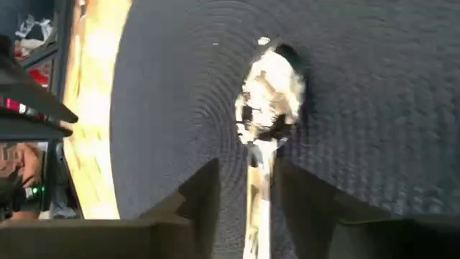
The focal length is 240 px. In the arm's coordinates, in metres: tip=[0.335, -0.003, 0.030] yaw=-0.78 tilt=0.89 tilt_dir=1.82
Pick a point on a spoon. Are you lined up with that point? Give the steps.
Spoon: pixel (272, 97)
Spot straight below the gripper: (293, 165)
Error right in the image ~ -0.001 m
Error up in the image ~ 0.037 m
Image right, in the arm's axes = (cos(yaw), sin(yaw)) = (cos(-0.78), sin(-0.78)) = (0.711, -0.703)
Image up, in the arm's axes = (-sin(yaw), cos(yaw)) = (0.703, 0.711)
Move = error right * image right + error up * image up = -0.001 * (0.711, -0.703) + 0.037 * (0.703, 0.711) = (0.025, 0.027) m
Target = tip + move = (0.335, -0.003) + (0.025, 0.027) = (0.360, 0.024) m
Distance to move = sqrt(0.025**2 + 0.027**2) = 0.037 m
Lined up (within 0.02 m)? 0.037 >= 0.02, so no
